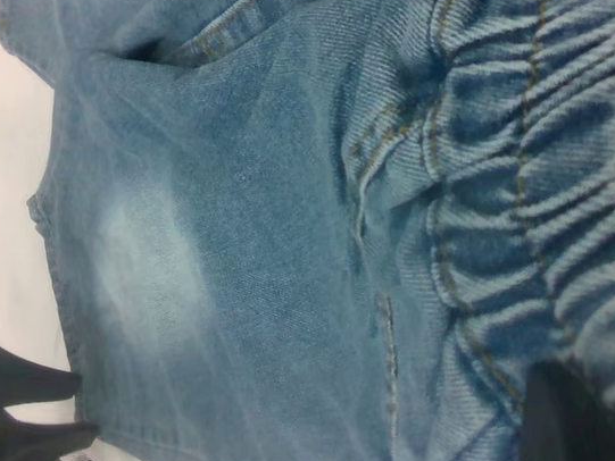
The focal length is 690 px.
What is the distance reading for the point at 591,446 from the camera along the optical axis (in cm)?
9.4

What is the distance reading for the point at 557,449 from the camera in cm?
9.4

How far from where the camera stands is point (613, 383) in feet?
0.364

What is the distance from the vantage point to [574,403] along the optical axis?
0.347ft

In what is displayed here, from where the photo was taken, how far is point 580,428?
0.099 m

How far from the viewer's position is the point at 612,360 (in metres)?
0.107
